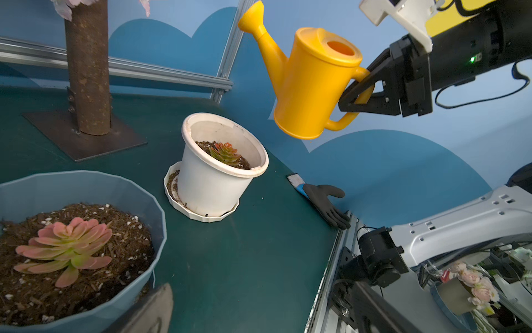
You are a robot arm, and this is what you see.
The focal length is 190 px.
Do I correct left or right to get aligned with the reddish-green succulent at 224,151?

I'm going with left.

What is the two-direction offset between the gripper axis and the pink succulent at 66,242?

Go 17.3 cm left and 3.1 cm down.

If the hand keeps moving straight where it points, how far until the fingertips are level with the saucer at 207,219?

23.0 cm.

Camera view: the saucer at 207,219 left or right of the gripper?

Going by the photo, left.

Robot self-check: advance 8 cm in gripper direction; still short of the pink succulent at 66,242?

No

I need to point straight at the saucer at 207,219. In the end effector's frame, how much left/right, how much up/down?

Move 10.7 cm left and 13.8 cm down.

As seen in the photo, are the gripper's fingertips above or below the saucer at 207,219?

The gripper's fingertips appear below the saucer at 207,219 in the photo.

